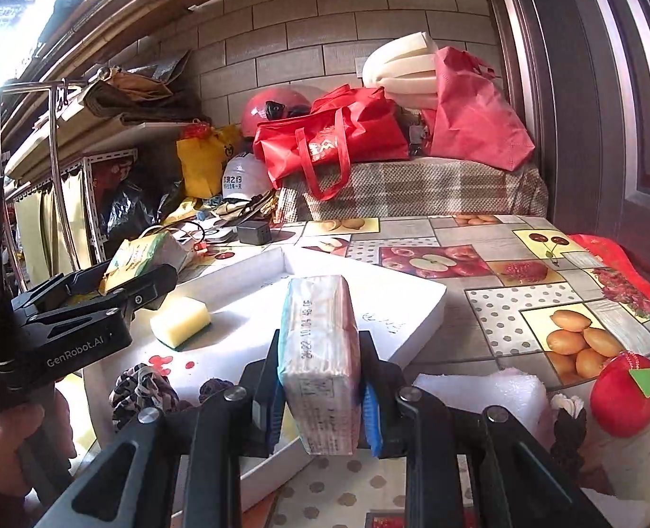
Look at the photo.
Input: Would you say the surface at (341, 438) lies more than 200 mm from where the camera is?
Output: no
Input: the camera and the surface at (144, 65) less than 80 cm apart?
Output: no
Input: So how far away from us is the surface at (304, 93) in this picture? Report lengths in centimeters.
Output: 86.1 cm
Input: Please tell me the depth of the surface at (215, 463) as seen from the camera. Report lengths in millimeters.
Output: 51 mm
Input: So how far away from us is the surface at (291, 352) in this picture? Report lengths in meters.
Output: 0.089 m
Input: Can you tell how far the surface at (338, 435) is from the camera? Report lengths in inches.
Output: 4.1 in
